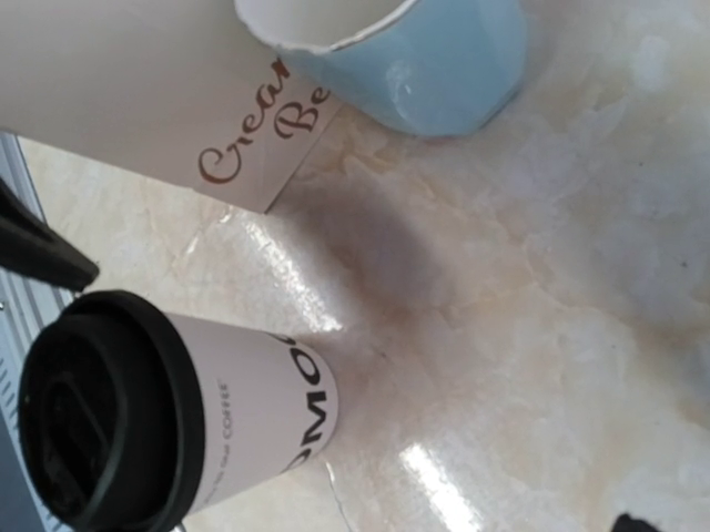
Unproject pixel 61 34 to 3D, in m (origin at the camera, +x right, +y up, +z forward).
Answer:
(-0.089, 0.072, 0.157)

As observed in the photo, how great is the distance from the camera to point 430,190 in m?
0.252

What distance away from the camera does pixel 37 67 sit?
0.516 ft

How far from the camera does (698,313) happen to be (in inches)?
7.56

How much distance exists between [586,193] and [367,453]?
0.148 meters

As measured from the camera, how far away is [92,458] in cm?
16.2

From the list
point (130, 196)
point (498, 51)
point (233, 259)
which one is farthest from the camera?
point (130, 196)

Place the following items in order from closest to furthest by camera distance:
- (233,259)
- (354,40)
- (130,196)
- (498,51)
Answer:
(354,40) < (498,51) < (233,259) < (130,196)

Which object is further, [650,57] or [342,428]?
[342,428]

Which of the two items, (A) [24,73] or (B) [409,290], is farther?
(B) [409,290]

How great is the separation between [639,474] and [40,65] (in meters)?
0.254

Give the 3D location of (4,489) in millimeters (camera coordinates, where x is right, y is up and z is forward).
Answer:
(-276, -179, 394)

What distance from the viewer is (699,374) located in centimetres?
18.9

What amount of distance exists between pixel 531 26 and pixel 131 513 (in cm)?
24.8

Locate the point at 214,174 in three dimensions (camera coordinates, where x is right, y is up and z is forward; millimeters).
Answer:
(-61, 42, 252)

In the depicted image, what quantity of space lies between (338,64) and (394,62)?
0.017m

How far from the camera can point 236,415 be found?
0.596ft

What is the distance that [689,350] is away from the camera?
0.630 feet

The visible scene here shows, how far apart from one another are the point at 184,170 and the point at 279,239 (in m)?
0.069

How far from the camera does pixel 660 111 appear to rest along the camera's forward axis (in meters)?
0.206

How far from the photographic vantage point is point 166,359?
16.5cm

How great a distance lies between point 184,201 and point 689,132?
0.872ft

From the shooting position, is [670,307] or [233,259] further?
[233,259]
